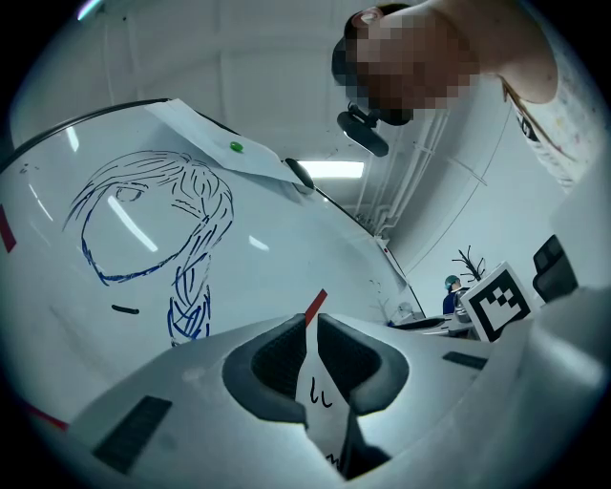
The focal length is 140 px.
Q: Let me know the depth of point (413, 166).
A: 5.3 feet
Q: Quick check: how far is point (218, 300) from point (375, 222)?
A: 9.7 feet
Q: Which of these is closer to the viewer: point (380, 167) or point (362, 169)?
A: point (362, 169)
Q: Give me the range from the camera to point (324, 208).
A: 1.3 feet
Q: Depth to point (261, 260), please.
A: 0.5 feet
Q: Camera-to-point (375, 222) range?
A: 8.7 feet
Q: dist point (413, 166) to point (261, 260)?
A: 7.8 feet
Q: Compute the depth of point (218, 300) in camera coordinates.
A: 0.3 feet
